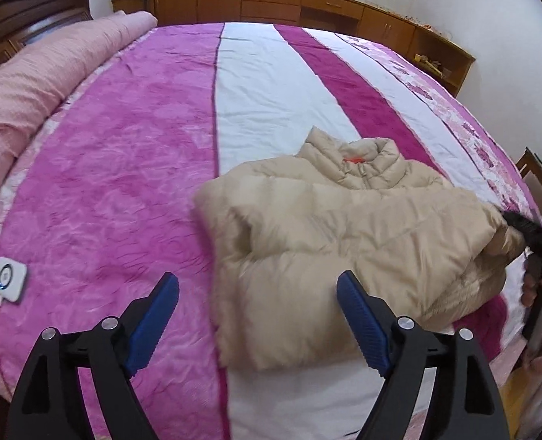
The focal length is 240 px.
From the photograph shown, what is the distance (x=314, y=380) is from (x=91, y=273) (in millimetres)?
267

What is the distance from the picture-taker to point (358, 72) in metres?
0.657

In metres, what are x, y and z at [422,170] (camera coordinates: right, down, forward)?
(0.260, -0.082, 0.339)

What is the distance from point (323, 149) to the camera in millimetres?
337

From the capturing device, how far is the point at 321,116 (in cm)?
44.8

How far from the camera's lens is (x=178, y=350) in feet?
0.614

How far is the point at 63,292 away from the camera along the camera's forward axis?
0.190 metres

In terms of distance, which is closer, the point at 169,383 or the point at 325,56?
the point at 169,383

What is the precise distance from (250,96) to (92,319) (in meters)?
0.488

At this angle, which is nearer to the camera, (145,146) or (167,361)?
(167,361)

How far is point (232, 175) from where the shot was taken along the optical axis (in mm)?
255

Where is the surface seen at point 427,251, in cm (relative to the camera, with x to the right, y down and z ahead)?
(9.8, 2.0, 12.3)

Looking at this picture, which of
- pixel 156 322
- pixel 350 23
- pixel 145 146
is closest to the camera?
pixel 156 322

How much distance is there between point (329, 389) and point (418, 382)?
0.168 meters

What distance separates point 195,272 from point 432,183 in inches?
15.48

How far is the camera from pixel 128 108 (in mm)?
404

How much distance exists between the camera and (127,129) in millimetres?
365

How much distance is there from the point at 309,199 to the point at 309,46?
914mm

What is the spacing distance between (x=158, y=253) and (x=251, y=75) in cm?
50.2

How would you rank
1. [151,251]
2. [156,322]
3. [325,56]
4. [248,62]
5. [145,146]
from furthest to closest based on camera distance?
[325,56] → [248,62] → [145,146] → [151,251] → [156,322]

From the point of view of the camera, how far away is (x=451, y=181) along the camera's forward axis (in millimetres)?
398

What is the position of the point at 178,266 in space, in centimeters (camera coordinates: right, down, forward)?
(-10.0, 5.1, 24.0)

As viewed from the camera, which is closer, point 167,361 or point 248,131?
point 167,361
